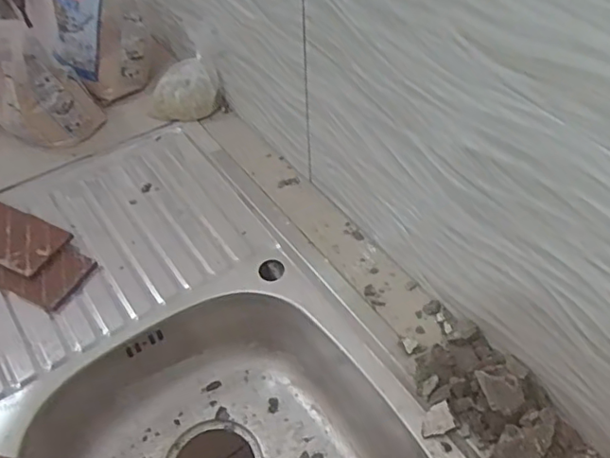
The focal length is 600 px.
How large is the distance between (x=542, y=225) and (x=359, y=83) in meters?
0.257

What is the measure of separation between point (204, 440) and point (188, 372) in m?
0.087

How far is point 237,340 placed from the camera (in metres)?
0.790

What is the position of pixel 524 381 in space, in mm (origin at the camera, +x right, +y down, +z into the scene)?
(212, 148, 574)

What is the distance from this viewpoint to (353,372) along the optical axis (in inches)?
30.75

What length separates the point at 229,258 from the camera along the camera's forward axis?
761mm

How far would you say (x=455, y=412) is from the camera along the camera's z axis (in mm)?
588

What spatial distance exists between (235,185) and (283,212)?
9.6cm

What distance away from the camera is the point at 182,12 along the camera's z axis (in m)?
0.994

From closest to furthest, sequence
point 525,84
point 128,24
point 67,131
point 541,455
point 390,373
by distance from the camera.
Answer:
1. point 525,84
2. point 541,455
3. point 390,373
4. point 67,131
5. point 128,24

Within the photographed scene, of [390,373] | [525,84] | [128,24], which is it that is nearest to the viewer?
[525,84]

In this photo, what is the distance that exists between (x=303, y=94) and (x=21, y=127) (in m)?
0.465

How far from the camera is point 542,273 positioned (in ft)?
1.694

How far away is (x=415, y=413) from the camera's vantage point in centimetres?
60.4

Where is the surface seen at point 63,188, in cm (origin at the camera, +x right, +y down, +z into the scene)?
(-35.7, -6.0, 90.7)

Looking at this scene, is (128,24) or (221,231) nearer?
(221,231)

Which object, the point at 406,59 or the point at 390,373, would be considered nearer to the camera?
the point at 406,59

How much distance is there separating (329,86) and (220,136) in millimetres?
304

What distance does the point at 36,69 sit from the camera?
90.9 cm

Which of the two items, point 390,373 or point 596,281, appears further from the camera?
point 390,373

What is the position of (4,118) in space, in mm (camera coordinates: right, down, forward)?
(-461, -169, 942)

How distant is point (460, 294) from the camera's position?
2.174 feet

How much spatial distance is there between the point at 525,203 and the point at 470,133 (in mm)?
75
